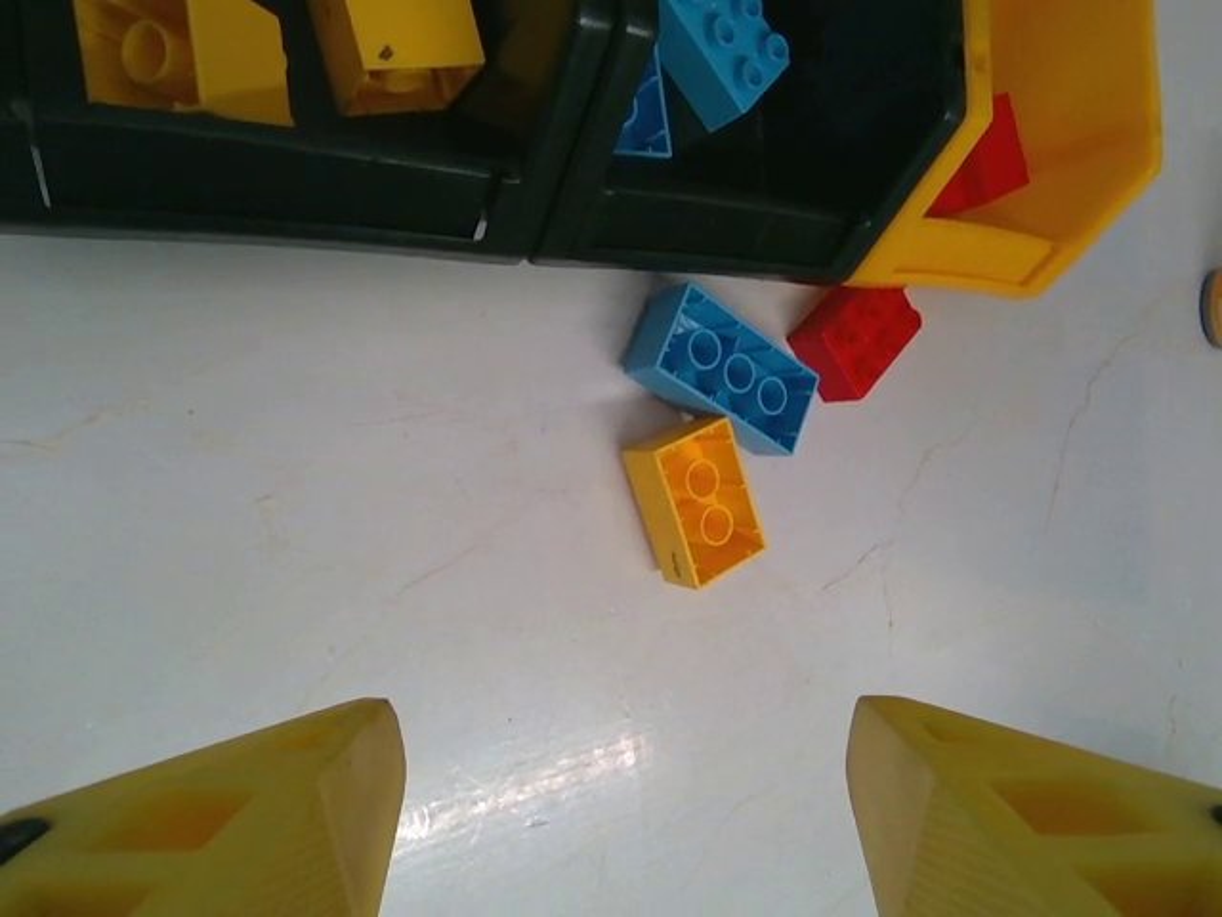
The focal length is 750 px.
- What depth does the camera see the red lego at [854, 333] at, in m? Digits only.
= 0.279
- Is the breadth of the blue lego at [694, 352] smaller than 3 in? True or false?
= True
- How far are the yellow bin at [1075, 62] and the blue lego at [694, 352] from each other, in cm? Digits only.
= 20.6
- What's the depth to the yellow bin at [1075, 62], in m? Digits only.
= 0.297
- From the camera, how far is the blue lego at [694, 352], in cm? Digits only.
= 24.9
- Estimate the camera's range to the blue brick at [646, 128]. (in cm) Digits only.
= 22.5
